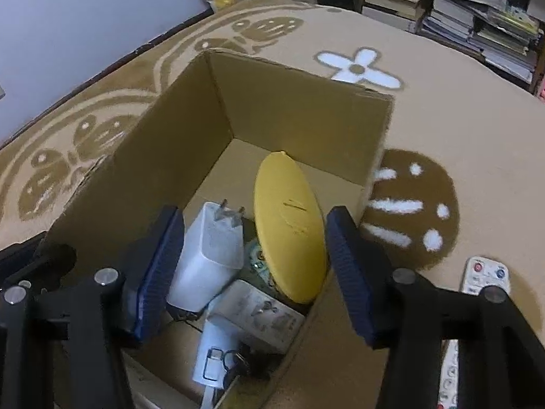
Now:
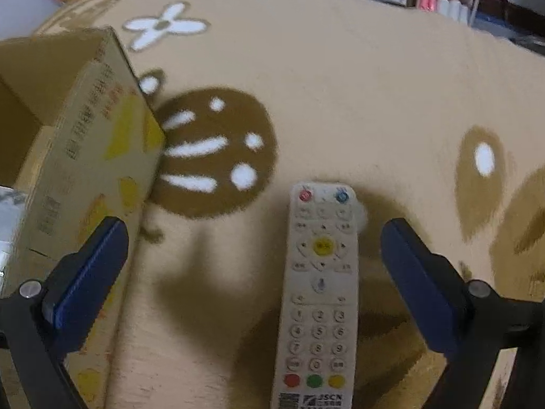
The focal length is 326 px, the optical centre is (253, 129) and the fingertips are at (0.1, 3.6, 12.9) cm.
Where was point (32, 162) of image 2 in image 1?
[228, 175]
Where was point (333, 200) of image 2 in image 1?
[494, 274]
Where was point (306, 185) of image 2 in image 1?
[479, 259]
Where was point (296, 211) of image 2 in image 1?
[469, 278]
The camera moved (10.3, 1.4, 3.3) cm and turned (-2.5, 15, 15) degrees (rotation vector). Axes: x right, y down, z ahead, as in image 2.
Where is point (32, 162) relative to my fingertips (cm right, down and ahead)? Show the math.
Same point in image 1: (228, 175)
Lens distortion: too large to triangulate
Depth by eye ~ 23.8 cm
Right of the camera ~ -19.4 cm
Down from the camera ~ 2.9 cm
Offset = (right, down, depth) - fingertips = (-19.4, 2.9, 23.8) - (0.1, 3.6, 12.9) = (-19.5, -0.7, 10.9) cm
Is that point where the fingertips would close? no
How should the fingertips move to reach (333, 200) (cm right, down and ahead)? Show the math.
Same point in image 1: (494, 274)
Lens distortion: too large to triangulate
Depth by eye ~ 19.4 cm
Right of the camera ~ 5.0 cm
Down from the camera ~ 4.4 cm
Offset = (right, down, depth) - fingertips = (5.0, 4.4, 19.4) - (0.1, 3.6, 12.9) = (4.9, 0.8, 6.5) cm
Is that point where the fingertips would close? no
